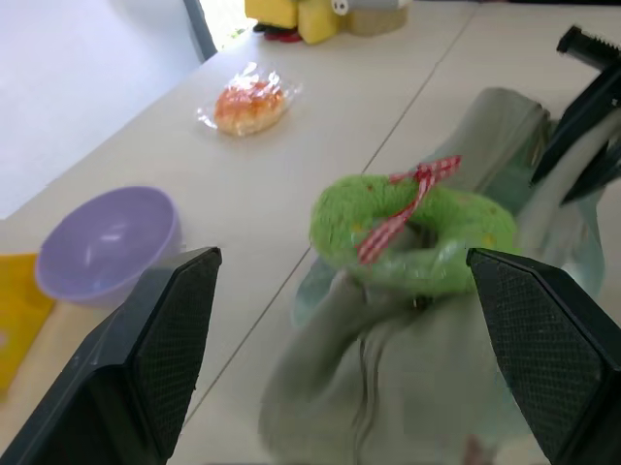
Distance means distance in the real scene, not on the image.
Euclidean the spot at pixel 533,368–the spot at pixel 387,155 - 404 mm
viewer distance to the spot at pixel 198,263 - 87 mm
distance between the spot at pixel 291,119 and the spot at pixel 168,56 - 638 mm
